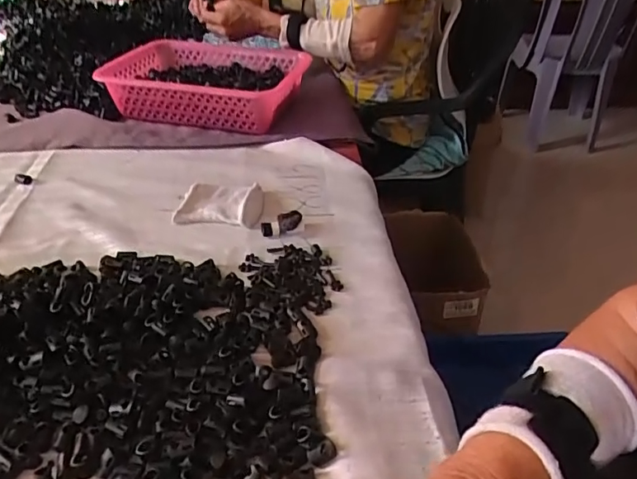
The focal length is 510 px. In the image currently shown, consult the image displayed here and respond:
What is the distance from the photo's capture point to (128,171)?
66.2cm

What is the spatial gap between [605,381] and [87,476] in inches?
13.23

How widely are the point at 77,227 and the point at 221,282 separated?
20.2cm

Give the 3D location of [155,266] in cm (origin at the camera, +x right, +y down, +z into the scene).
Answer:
(-15.9, 2.6, 49.8)

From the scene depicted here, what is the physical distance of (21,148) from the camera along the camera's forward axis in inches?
27.65

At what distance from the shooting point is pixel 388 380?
403 mm

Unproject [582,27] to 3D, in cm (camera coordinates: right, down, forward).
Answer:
(65.6, -52.5, 126.5)

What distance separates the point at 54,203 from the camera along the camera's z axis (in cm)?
59.8

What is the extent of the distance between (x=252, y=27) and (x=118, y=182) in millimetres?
309

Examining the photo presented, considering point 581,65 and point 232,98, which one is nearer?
point 232,98

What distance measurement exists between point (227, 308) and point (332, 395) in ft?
0.43

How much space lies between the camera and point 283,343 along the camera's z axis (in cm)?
42.2

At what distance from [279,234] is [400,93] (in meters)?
0.31

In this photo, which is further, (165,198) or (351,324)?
(165,198)

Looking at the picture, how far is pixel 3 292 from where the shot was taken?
17.54 inches

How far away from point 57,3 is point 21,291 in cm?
90.5

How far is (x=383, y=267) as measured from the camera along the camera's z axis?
498 millimetres

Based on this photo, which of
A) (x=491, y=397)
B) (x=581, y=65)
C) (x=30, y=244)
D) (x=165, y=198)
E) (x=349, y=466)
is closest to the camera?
(x=349, y=466)

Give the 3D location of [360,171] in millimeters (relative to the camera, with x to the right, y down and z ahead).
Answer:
(49, -80, 600)

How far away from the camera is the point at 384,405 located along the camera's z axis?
389 mm

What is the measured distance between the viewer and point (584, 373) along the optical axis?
0.30 m

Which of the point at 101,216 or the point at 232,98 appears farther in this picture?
the point at 232,98

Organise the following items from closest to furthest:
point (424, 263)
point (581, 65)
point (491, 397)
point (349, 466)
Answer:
1. point (349, 466)
2. point (491, 397)
3. point (424, 263)
4. point (581, 65)
